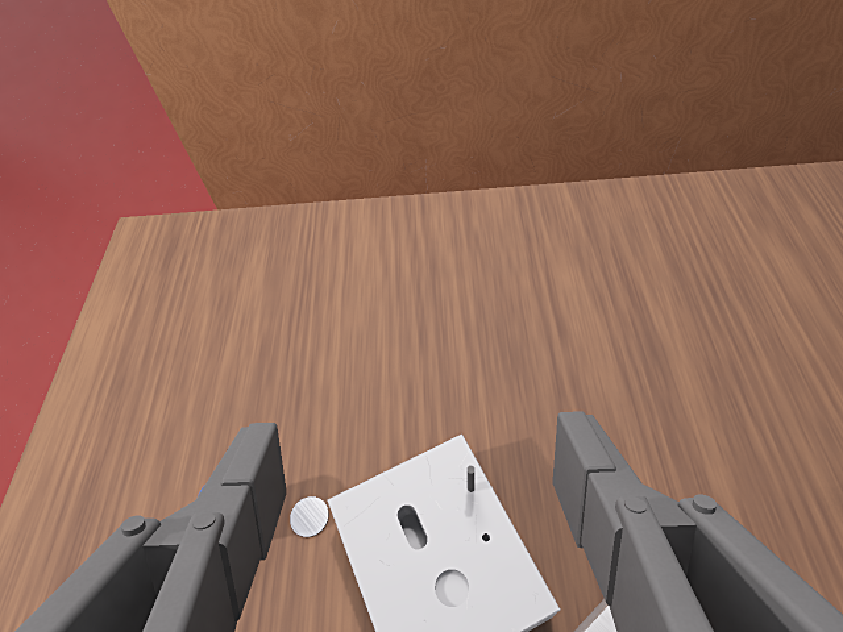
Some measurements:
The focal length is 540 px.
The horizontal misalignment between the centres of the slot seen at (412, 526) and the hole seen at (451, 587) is 0.037m.
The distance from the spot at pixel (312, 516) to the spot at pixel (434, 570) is 0.093m.
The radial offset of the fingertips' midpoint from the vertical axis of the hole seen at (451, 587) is 0.015m.
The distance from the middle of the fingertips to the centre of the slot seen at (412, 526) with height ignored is 0.022m.
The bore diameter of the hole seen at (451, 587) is 0.017m.
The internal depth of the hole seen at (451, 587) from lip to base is 0.004m.
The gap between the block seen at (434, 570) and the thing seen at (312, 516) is 0.007m.
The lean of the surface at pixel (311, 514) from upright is 90 deg.
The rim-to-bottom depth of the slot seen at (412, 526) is 0.019m.
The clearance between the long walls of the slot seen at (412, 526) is 0.011m.
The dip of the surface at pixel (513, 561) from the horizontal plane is 0 deg.
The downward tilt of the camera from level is 55 deg.
